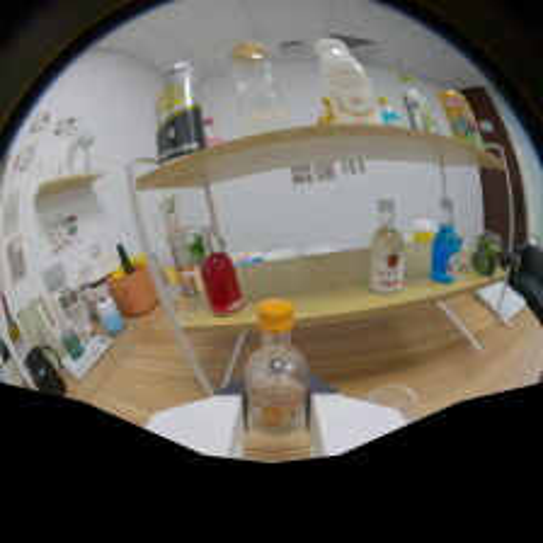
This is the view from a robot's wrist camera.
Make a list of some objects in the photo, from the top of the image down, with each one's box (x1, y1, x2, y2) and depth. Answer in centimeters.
clear glass bottle: [204, 116, 223, 148]; 26.3 cm
clear glass bottle: [371, 199, 405, 293]; 18.4 cm
blue liquid bottle: [431, 199, 461, 284]; 17.4 cm
red liquid bottle: [199, 233, 242, 315]; 21.1 cm
orange storage basket: [107, 267, 158, 318]; 58.8 cm
clear glass cup: [366, 385, 417, 422]; 16.5 cm

